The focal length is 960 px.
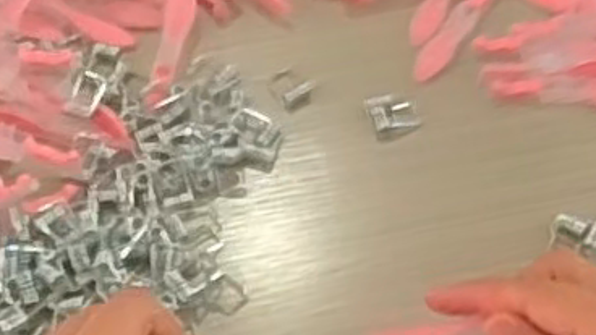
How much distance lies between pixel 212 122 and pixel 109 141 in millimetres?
48

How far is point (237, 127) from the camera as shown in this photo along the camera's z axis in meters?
0.461

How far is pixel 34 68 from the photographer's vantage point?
0.482 metres

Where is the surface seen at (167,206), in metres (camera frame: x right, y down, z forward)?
(-0.057, 0.017, 0.439)

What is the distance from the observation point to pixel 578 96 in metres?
0.460

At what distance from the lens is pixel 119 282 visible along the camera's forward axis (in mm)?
411

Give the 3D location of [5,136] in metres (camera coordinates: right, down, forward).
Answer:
(-0.130, -0.014, 0.448)

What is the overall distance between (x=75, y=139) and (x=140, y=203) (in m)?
0.047

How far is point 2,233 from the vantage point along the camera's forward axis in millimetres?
420

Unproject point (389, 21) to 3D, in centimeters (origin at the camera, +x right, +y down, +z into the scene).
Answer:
(4.8, -7.7, 50.2)

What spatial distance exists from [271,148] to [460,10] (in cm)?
13.2

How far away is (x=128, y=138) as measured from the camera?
1.496 ft

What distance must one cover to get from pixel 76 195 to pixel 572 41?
25.5 centimetres

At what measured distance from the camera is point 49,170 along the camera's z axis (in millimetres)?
452

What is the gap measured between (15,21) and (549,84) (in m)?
0.267

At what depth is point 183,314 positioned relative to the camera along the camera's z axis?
411 mm

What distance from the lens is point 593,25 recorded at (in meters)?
0.492

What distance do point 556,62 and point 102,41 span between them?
231mm
